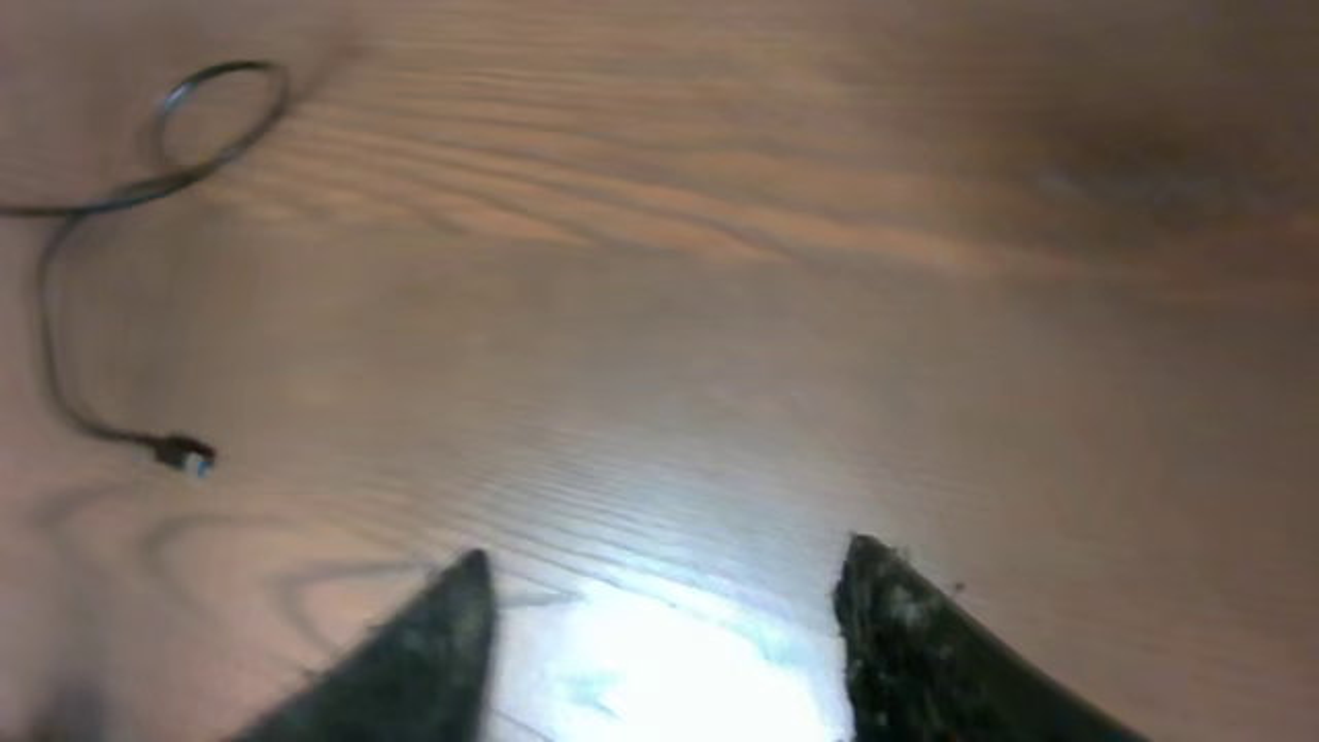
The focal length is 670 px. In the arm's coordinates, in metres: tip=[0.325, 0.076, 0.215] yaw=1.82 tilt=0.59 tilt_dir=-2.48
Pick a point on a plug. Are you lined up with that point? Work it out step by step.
Plug: pixel (186, 458)
Where the gripper would land: (781, 492)
Gap right in the image ≈ -0.366 m
Gap up in the image ≈ 0.011 m
Image right, in the arm's axes = (cos(yaw), sin(yaw)) = (cos(1.82), sin(1.82)) = (-0.247, 0.969)
Image up, in the arm's axes = (-sin(yaw), cos(yaw)) = (-0.969, -0.247)
Move = gap right * image right + gap up * image up = -0.366 * (-0.247, 0.969) + 0.011 * (-0.969, -0.247) = (0.080, -0.357) m
Target = tip + move = (0.325, 0.076) + (0.080, -0.357) = (0.405, -0.281) m
Length of the move = sqrt(0.080^2 + (-0.357)^2) = 0.366 m
Lined up (within 0.02 m)? 0.366 >= 0.02, so no
